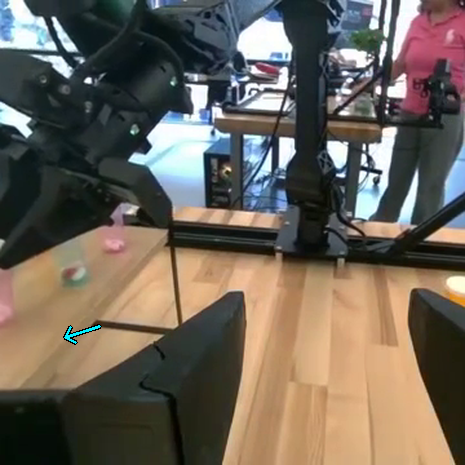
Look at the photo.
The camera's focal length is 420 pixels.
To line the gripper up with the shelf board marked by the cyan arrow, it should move 17.4 cm left and 11.8 cm down.
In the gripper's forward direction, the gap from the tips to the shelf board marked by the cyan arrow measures 16.3 cm.
